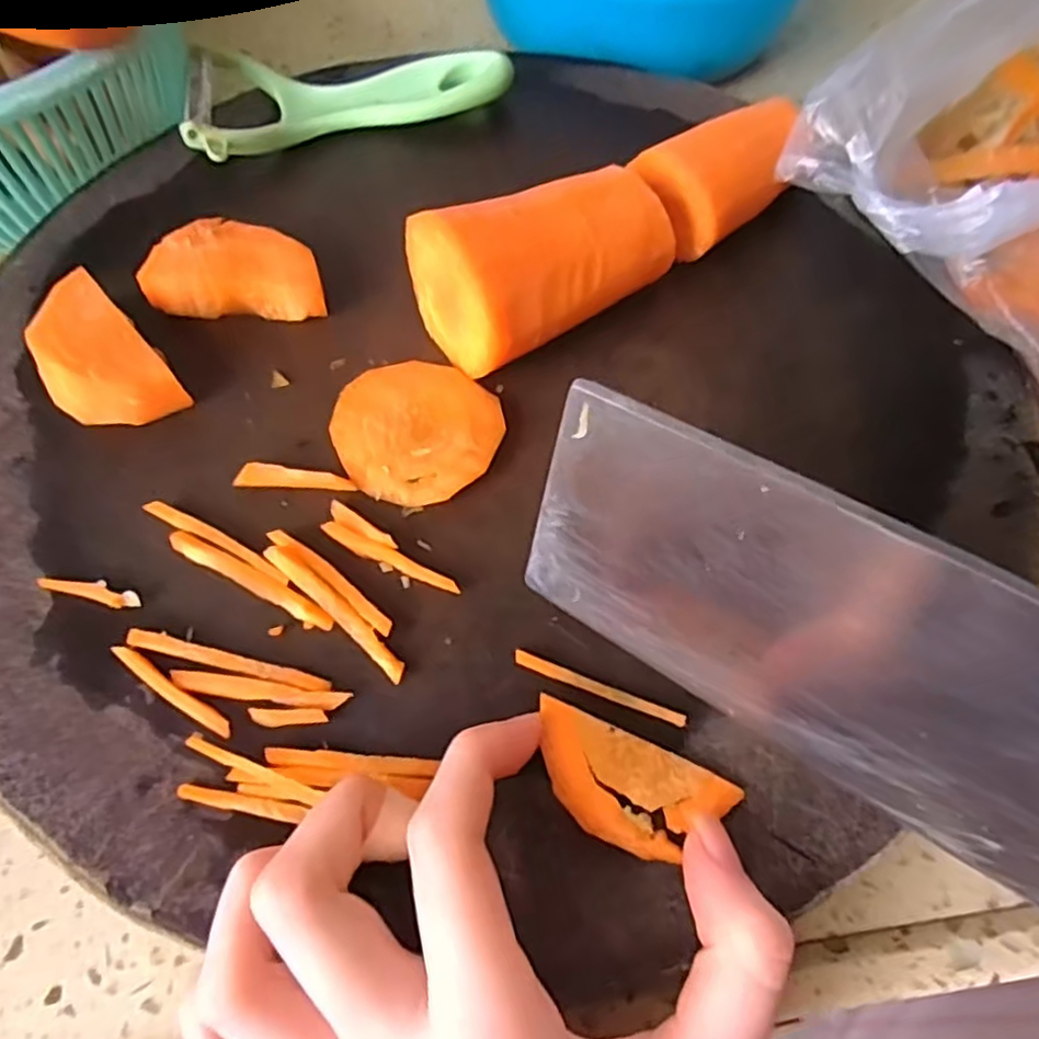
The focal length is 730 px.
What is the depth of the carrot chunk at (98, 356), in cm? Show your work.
Endpoints: (54, 285), (168, 416)
Real span: about 5.2 cm
Apparent span = sqrt((168 - 54)^2 + (416 - 285)^2) = 174 px
Distance = focal length * real span / apparent span = 730 * 5.2 / 174 = 21.8 cm
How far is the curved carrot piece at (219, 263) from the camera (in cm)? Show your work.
Endpoints: (136, 274), (322, 282)
Real span: about 6.1 cm
Apparent span = sqrt((322 - 136)^2 + (282 - 274)^2) = 186 px
Distance = focal length * real span / apparent span = 730 * 6.1 / 186 = 23.9 cm
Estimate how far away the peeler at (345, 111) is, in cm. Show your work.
Endpoints: (189, 88), (508, 88)
Real span: about 12.5 cm
Apparent span = 508 - 189 = 319 px
Distance = focal length * real span / apparent span = 730 * 12.5 / 319 = 28.6 cm
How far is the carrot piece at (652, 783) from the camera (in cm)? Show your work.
Endpoints: (538, 701), (743, 799)
Real span: about 5.1 cm
Apparent span = sqrt((743 - 538)^2 + (799 - 701)^2) = 227 px
Distance = focal length * real span / apparent span = 730 * 5.1 / 227 = 16.4 cm
